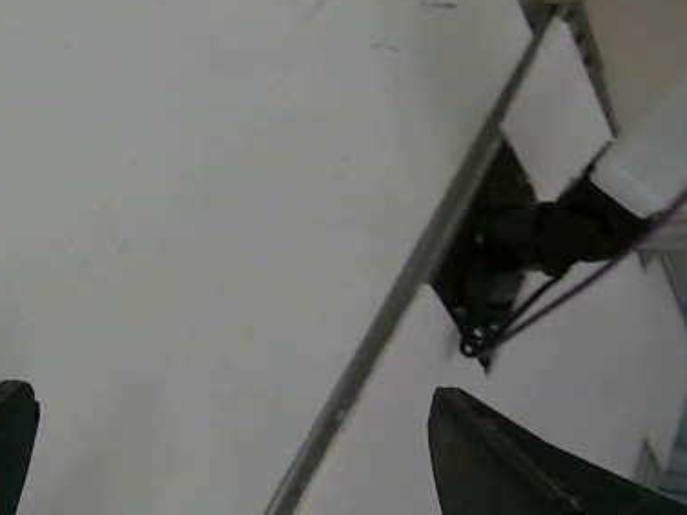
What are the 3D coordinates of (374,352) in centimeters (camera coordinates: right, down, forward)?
(2.3, 7.5, 56.6)

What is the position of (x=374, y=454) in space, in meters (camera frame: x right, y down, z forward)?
(0.023, 0.152, 0.550)

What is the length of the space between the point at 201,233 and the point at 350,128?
0.17 metres

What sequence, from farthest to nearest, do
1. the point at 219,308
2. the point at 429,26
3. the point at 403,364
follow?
the point at 429,26
the point at 403,364
the point at 219,308

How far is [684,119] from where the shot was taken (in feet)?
1.69

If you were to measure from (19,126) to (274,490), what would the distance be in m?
0.28

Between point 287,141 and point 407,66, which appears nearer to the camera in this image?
point 287,141

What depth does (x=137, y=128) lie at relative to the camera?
41.4 centimetres

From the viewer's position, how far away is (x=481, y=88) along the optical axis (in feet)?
2.33

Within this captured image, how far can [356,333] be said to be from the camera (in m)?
0.55

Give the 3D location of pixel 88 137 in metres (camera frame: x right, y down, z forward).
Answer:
(-0.141, -0.067, 0.389)

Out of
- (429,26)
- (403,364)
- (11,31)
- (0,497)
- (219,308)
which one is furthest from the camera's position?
(429,26)

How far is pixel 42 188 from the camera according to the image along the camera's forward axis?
36.6 centimetres

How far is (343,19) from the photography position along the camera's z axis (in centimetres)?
56.2

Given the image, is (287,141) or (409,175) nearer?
(287,141)

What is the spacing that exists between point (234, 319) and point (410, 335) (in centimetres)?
18.4

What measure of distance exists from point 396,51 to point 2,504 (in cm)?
54.3

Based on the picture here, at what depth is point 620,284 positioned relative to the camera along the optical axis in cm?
93.2

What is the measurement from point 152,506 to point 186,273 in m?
0.14

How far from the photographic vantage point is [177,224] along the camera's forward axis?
43.1cm

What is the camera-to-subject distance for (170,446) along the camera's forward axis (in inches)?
16.36

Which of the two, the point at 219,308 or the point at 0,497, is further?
the point at 219,308

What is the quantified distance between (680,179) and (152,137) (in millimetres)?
364
